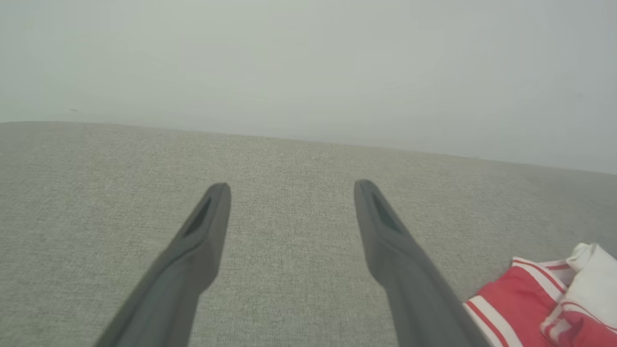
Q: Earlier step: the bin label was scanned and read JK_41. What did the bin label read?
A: JK_41
Q: What's the z-distance of the garment at (539, 345) from the camera?
A: 19.1cm.
Q: How far off is the pale wall at (309, 44) from the garment at (539, 345)?
A: 46.0cm.
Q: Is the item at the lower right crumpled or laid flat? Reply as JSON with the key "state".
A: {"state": "crumpled"}
Q: Find the distance between the pale wall at (309, 44) and the camera.
A: 49.5cm.
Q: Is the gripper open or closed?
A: The gripper is open.
Q: How long would a straight line from the spot at (87, 329) to the spot at (181, 25) be?
A: 43.9cm.
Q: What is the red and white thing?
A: A piece of fabric
